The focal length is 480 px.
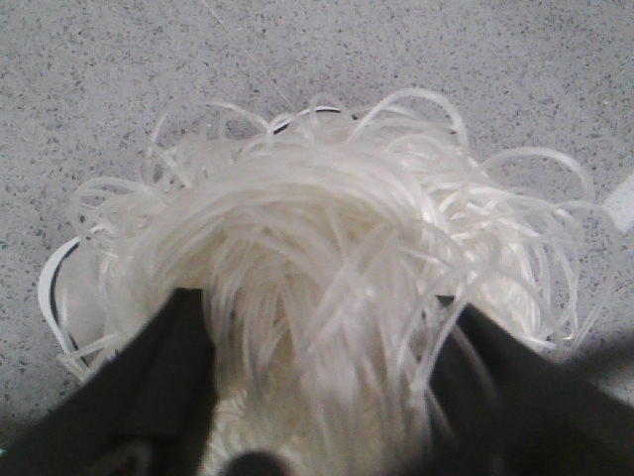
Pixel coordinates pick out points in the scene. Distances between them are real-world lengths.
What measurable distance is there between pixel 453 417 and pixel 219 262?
2.24 inches

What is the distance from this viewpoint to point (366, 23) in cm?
27.3

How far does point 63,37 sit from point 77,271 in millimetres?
120

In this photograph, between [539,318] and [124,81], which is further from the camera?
[124,81]

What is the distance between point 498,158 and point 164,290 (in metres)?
0.20

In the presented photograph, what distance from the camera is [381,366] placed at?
0.306ft

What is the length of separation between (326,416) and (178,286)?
0.05 metres

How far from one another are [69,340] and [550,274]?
21.6cm

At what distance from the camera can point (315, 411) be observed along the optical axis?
9.2cm

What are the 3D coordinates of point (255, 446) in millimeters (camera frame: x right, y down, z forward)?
(-13, 49, 104)

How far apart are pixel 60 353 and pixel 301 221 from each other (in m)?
0.14

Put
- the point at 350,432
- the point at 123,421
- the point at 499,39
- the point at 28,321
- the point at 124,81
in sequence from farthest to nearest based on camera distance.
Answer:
the point at 499,39 > the point at 124,81 > the point at 28,321 > the point at 350,432 > the point at 123,421

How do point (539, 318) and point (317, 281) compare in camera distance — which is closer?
point (317, 281)

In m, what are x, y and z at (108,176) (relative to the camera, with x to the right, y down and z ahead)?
(-0.094, -0.018, 0.220)

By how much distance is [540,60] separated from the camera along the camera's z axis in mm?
282

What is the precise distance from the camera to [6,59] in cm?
23.3

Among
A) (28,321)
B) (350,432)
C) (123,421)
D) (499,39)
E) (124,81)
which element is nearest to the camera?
(123,421)

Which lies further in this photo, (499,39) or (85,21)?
(499,39)

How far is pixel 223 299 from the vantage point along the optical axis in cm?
10.1

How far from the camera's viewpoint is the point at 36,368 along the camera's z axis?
0.19m

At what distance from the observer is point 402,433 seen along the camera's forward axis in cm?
9.2

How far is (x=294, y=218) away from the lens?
4.43 inches

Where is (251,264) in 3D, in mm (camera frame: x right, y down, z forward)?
(-15, 11, 107)
